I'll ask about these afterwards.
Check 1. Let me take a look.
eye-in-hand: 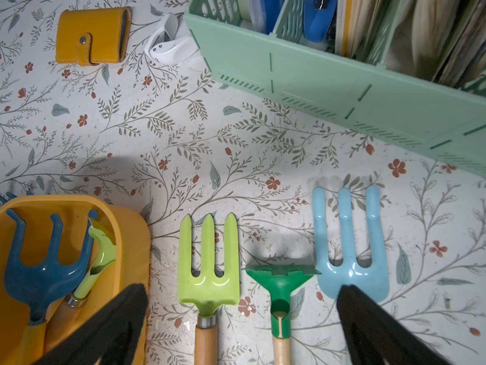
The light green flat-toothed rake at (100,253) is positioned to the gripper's left.
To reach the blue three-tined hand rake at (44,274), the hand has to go left.
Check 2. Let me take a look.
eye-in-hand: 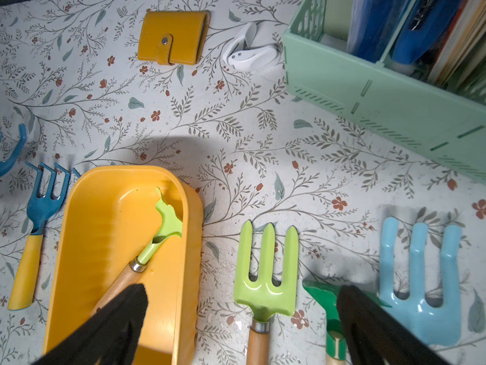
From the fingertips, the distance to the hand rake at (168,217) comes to 20.9cm.
